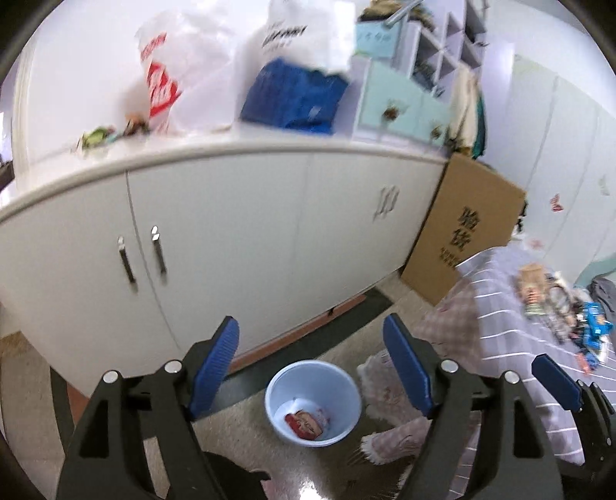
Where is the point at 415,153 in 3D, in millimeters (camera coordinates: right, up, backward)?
(416, 410, -803)

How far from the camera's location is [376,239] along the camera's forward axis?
94.2 cm

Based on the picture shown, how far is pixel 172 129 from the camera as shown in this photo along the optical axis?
402 millimetres

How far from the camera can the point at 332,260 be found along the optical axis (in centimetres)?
81.7

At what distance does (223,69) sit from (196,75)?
65 mm

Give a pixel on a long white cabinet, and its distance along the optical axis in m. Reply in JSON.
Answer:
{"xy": [231, 215], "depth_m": 0.460}

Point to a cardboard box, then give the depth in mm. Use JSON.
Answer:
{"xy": [466, 227], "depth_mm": 1013}

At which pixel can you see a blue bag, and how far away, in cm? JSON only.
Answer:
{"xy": [297, 96], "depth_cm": 54.2}

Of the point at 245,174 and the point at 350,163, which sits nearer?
the point at 245,174

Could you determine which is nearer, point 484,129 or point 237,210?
point 237,210

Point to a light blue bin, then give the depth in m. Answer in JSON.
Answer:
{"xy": [314, 404], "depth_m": 0.723}

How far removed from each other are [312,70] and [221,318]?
0.736 m

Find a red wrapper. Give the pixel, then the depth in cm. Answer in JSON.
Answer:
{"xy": [304, 423], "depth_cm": 65.2}

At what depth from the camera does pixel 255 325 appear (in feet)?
2.437

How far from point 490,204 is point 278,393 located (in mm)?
1204

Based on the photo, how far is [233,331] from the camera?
0.110 meters

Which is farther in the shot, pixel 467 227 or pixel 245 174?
pixel 467 227

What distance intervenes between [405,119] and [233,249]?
813 mm

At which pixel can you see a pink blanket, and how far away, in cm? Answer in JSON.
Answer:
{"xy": [393, 415], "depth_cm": 50.5}

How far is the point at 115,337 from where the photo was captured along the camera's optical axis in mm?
396

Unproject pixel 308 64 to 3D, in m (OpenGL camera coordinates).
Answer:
(-0.003, 0.524, -0.484)

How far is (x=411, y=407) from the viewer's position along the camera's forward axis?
1.454ft

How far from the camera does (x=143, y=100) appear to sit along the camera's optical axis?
0.404 meters
